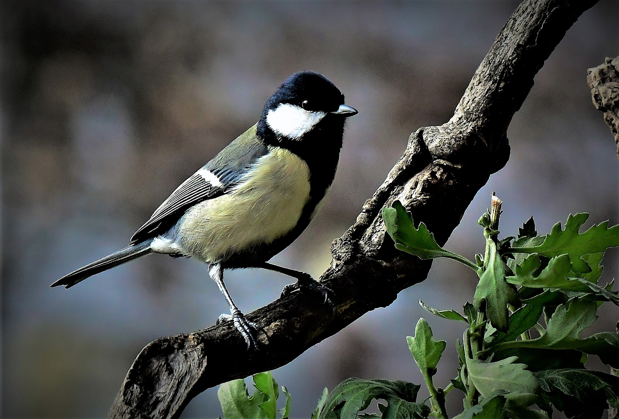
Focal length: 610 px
The surface at column 191, row 316 is at a depth of 30.8 centimeters.
The depth at the great tit bird is 22.0 centimeters.
The camera is separated from the surface at column 148, row 186 by 30.6 centimeters.
The surface at column 414, row 90 lies at roughly 30.9 centimeters from the camera.
Looking through the camera, the surface at column 401, row 78 is about 31.0 centimeters away.
The great tit bird at column 249, row 192 and the surface at column 148, row 186 sit about 10.4 centimeters from each other.
